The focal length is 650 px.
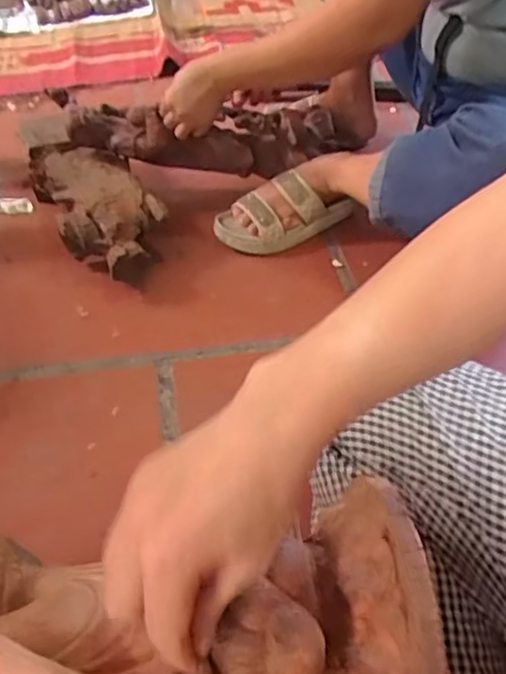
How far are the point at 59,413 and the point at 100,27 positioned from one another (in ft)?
3.583

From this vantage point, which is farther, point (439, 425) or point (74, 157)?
point (74, 157)

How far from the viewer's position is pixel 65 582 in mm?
362

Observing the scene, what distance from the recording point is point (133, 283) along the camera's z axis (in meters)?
0.842

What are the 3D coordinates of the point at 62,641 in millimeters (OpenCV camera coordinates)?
(-98, 156, 325)

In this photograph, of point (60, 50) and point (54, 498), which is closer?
point (54, 498)

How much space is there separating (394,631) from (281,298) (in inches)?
22.55

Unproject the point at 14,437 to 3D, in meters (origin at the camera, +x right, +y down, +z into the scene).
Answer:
(-0.253, 0.107, 0.675)

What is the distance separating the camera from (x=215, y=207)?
1012 mm

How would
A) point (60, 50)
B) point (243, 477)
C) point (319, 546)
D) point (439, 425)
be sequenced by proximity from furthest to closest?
1. point (60, 50)
2. point (439, 425)
3. point (319, 546)
4. point (243, 477)

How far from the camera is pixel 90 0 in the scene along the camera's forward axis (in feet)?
4.994

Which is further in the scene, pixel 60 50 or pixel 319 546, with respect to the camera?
pixel 60 50

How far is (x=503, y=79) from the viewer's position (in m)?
0.797

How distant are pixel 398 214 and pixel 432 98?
1.013 ft

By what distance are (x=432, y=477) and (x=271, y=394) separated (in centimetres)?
22.5

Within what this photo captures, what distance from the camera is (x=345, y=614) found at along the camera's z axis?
352 mm

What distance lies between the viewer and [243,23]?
1588 mm

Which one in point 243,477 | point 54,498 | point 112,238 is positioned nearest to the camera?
point 243,477

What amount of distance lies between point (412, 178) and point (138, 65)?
922 mm

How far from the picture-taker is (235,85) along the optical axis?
0.843 m

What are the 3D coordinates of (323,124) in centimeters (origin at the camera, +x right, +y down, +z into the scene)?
(10.6, -32.2, 99.7)

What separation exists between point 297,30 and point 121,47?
77.0cm

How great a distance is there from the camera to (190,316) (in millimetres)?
834
